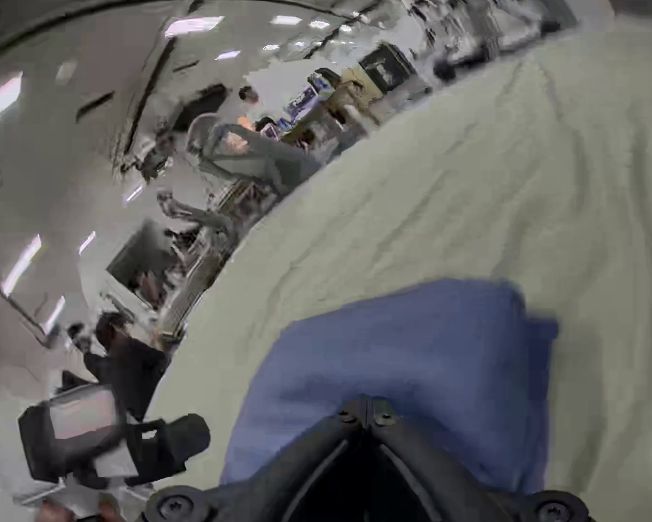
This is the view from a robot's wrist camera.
Question: If you stretched a string from point (466, 229) straight to point (538, 211), how long would it be? A rough figure will do. Reply in plain English.
Answer: Roughly 7 cm in a straight line.

Question: Which is at a greater distance from the camera, point (259, 58) or point (433, 220)? Reply in plain English.
Answer: Point (259, 58) sits farther back.

Question: Does the camera see point (151, 360) at a greater distance than point (466, 229)?
Answer: yes

Question: Check whether the distance from the camera to point (253, 182) exceeds 220 cm.
Answer: no

Question: Say the depth of point (538, 211). A rough figure will do. Reply in plain English.
Answer: The depth is 16 cm.

Question: What distance is point (180, 163) from the camera at? A rough figure will do. Reply in plain English.
Answer: Maybe 714 cm.

Question: Let me check the distance from point (151, 360) to point (433, 220). A rough figure will do. Reply in plain English.
Answer: That's roughly 176 cm.

Question: Roughly how far is point (259, 58) from point (180, 163) in the actual scene? A rough figure will do. Reply in plain English.
Answer: Best guess: 367 cm.

